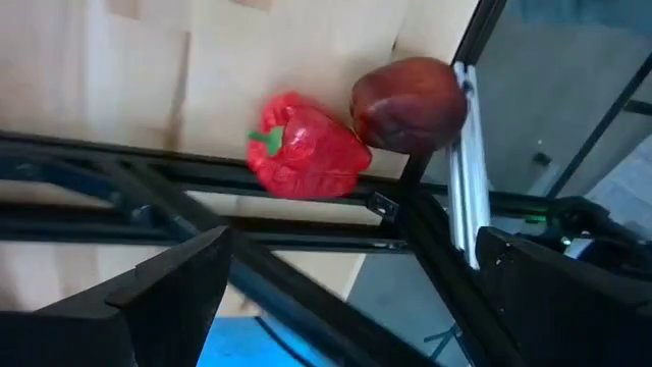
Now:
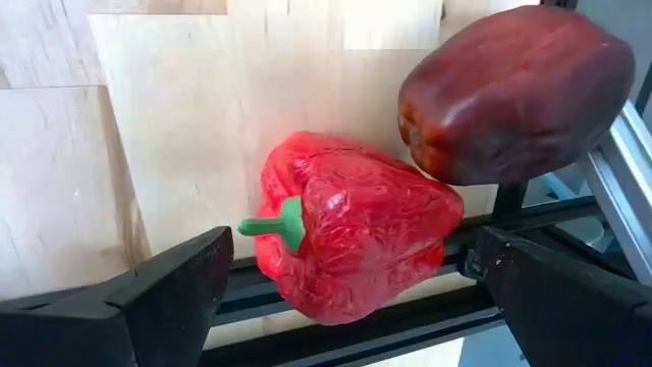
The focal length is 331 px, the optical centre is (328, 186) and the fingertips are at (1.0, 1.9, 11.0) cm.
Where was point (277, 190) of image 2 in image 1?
[270, 120]
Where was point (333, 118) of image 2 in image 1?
[315, 89]
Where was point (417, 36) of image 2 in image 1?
[375, 55]
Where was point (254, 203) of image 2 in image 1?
[255, 125]
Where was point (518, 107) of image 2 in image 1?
[406, 111]
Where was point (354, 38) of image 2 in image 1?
[338, 46]
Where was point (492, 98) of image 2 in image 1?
[395, 103]
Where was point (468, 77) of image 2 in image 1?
[388, 88]
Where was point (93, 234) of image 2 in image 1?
[152, 117]
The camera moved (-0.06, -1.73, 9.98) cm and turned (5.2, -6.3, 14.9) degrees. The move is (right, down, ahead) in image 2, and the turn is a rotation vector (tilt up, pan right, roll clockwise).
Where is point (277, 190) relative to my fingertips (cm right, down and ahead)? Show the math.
Match in image 1: (270, 120)
Lens distortion: small
Without the rotation = (270, 120) rotated by (-5.2, 6.3, -14.9) degrees = (296, 163)
Disparity in y = 163 - 190 = -27 px
Pixels from centre = 163 - 186 = -23 px
Depth = (focal length × move down - pixels from centre × move ahead) / disparity = (331 × (-1.73) - (-23) × 9.98) / (-27) = (-572.63 - (-229.54)) / (-27) = -343.09 / (-27) = 12.7 cm
Right of the camera = (x - centre x) × depth / focal length = (277 - 328) × 12.7 / 331 = -2.0 cm
Down from the camera = (y - centre y) × depth / focal length = (190 - 186) × 12.7 / 331 = 0.2 cm
From the fingertips = (right, down, depth) - fingertips = (-2.0, 0.2, 12.7) - (1.0, 1.9, 11.0) = (-3.0, -1.7, 1.7) cm
Is that point where the fingertips would close? no
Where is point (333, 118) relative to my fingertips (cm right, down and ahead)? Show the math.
Match in image 1: (315, 89)
Lens distortion: small
Without the rotation = (315, 89) rotated by (-5.2, 6.3, -14.9) degrees = (331, 122)
Disparity in y = 122 - 118 = 4 px, too small to triangulate
Estimated depth ≈ 14.7 cm
Right of the camera = (x - centre x) × depth / focal length = (333 - 328) × 14.7 / 331 = 0.2 cm
Down from the camera = (y - centre y) × depth / focal length = (118 - 186) × 14.7 / 331 = -3.0 cm
From the fingertips = (right, down, depth) - fingertips = (0.2, -3.0, 14.7) - (1.0, 1.9, 11.0) = (-0.8, -4.9, 3.7) cm
Is that point where the fingertips would close? no
